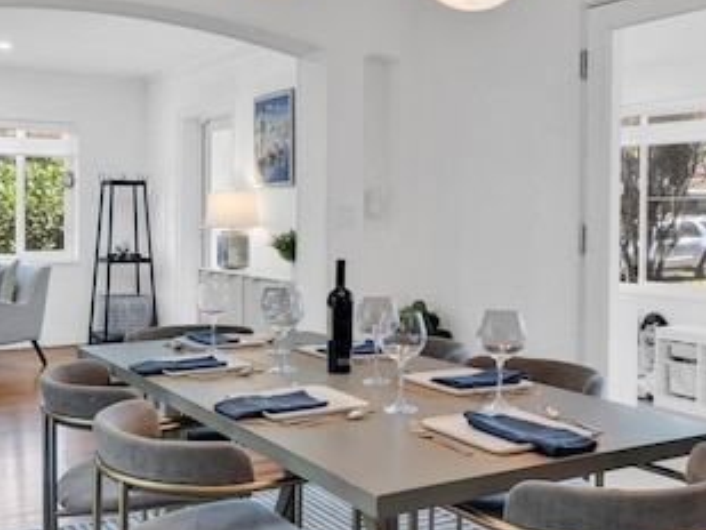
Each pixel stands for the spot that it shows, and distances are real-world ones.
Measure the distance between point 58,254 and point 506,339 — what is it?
709cm

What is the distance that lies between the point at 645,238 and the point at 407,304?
1448 mm

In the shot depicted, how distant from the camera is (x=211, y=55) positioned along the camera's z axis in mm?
7192

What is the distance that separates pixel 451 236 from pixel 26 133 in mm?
5056

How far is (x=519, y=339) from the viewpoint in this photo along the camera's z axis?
203 centimetres

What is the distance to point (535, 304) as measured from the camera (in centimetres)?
418

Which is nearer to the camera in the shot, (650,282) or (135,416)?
(135,416)

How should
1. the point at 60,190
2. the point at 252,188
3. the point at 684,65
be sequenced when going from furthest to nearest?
the point at 60,190, the point at 252,188, the point at 684,65

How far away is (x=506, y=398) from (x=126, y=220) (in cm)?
704

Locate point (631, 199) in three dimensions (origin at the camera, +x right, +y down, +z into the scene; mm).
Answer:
(1207, -286, 3804)

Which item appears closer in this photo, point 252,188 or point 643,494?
point 643,494

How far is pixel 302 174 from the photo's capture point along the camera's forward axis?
478 centimetres

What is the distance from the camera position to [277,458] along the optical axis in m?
1.71

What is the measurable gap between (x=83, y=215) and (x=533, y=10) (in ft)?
18.2

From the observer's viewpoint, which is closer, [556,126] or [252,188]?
[556,126]

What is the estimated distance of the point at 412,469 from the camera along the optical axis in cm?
156

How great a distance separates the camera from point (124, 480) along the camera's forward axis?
176 cm

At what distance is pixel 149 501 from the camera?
7.27ft

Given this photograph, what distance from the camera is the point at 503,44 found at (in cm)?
434

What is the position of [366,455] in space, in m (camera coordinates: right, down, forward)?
(0.02, 0.35, 1.64)

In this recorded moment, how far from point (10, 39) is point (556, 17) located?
14.7ft

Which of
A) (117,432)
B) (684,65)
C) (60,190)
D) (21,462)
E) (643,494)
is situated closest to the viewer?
(643,494)

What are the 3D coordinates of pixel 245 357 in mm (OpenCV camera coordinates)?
(-324, 276, 2620)
